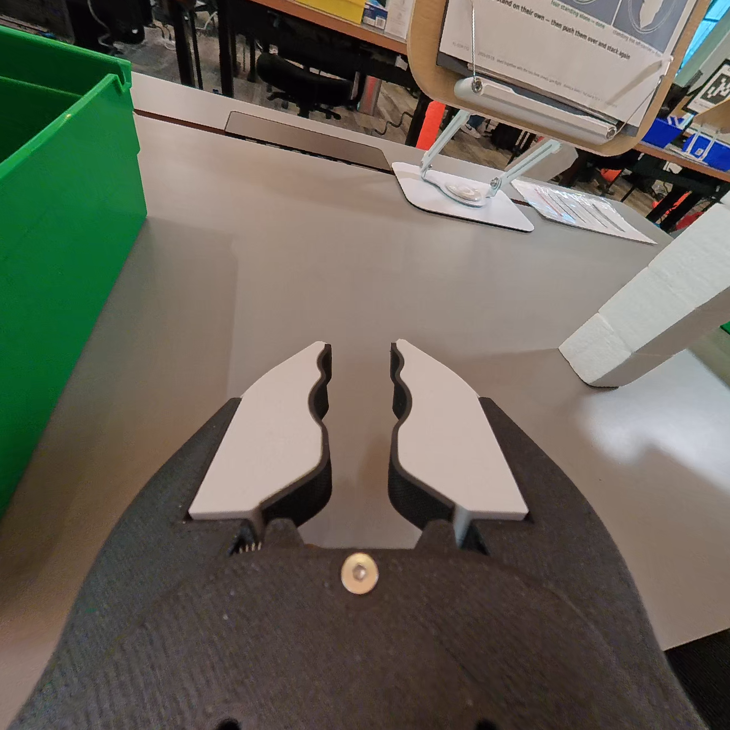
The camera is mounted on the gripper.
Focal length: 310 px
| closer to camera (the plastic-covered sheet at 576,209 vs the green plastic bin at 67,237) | green plastic bin |
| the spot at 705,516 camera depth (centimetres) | 22.4 |
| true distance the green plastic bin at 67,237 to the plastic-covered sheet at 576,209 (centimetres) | 81.5 |
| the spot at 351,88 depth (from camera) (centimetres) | 169.9 |
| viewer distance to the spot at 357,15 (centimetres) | 125.8 |
